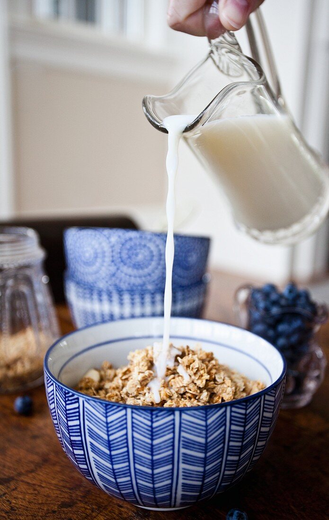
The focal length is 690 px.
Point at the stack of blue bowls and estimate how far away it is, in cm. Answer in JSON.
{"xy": [130, 274], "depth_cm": 55.3}
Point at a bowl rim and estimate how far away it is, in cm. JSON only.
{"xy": [162, 407], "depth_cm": 34.4}
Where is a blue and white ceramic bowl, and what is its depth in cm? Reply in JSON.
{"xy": [163, 434], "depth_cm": 34.7}
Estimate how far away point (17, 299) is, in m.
0.551
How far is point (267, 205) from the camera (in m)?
0.552
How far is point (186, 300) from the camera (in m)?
0.573
